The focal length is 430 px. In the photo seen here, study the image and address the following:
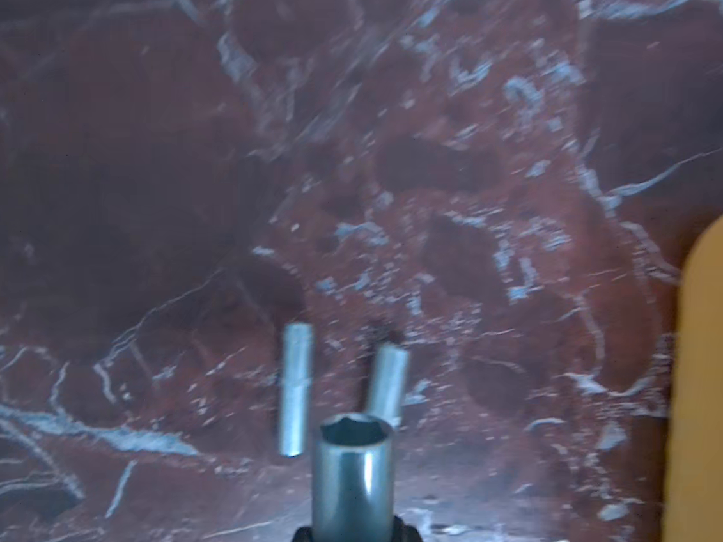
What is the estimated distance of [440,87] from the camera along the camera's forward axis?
18.1cm

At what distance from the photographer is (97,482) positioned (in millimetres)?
154

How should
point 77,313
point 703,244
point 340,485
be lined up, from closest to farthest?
1. point 340,485
2. point 77,313
3. point 703,244

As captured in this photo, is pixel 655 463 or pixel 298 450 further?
pixel 655 463

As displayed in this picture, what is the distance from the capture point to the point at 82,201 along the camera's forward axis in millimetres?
158

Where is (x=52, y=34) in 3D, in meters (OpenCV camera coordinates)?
(-0.112, -0.079, 0.158)

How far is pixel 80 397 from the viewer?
0.507ft

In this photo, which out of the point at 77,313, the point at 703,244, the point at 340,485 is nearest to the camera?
the point at 340,485

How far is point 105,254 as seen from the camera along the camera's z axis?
0.519ft

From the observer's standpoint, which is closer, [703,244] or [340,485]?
[340,485]

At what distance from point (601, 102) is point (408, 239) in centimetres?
10.3

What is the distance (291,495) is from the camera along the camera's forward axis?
16.6 cm

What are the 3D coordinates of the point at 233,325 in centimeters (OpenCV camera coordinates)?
(-5.0, 2.0, 16.5)

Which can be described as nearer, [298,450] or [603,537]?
[298,450]

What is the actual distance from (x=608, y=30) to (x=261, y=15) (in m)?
0.148

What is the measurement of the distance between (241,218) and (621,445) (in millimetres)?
188

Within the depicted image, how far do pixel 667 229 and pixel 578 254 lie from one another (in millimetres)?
45

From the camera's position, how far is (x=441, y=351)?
0.178 metres

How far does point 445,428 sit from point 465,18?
159 mm

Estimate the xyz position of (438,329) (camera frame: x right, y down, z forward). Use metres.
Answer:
(0.032, 0.023, 0.178)

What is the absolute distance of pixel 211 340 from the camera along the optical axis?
0.163 meters

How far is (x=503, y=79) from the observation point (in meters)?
0.186

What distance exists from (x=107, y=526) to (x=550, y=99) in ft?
0.784
